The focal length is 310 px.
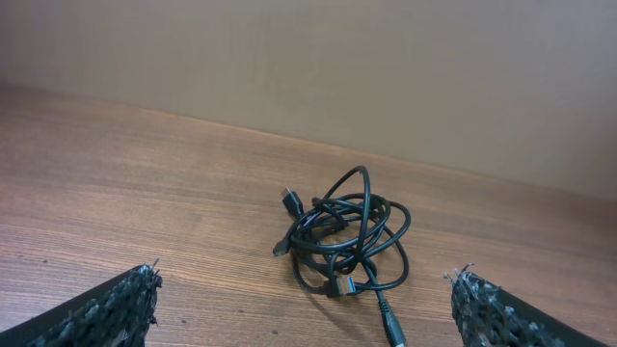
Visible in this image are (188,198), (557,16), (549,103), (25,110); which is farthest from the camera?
(549,103)

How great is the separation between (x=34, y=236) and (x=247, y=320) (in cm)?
21.6

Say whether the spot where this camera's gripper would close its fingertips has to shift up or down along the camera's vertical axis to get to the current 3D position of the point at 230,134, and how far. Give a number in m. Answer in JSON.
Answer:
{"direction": "up", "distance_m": 0.106}

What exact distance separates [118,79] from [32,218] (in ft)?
1.155

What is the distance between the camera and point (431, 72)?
1.873 ft

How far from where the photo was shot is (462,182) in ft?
2.009

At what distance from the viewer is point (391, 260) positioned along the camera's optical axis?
372mm

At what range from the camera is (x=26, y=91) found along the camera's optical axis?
0.546 meters

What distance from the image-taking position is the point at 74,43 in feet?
1.773

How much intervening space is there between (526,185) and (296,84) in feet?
1.770

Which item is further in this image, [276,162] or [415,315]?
[276,162]

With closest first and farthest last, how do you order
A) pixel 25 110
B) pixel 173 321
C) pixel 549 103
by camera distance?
pixel 173 321 → pixel 25 110 → pixel 549 103

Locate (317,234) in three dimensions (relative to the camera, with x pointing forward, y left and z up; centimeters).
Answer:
(37.5, -1.0, -7.2)

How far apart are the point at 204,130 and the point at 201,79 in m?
0.097

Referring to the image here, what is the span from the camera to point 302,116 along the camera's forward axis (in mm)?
610

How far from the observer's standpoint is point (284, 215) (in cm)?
40.2

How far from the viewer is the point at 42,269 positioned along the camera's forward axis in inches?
10.38

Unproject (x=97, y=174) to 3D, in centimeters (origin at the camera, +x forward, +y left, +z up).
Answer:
(38.7, 26.4, -0.1)

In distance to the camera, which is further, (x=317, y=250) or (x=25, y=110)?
(x=25, y=110)

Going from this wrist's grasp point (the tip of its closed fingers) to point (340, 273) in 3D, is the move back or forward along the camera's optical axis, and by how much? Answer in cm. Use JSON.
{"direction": "forward", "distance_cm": 21.3}

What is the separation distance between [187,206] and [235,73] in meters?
0.297

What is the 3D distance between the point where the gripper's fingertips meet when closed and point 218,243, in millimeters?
261

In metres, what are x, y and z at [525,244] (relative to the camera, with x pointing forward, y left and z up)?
(0.467, -0.327, -0.106)

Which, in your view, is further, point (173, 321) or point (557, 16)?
point (557, 16)

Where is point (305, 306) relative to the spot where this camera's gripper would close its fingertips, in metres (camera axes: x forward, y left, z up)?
(0.195, 0.003, -0.090)

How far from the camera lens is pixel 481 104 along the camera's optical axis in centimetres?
60.2

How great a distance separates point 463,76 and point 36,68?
77.9cm
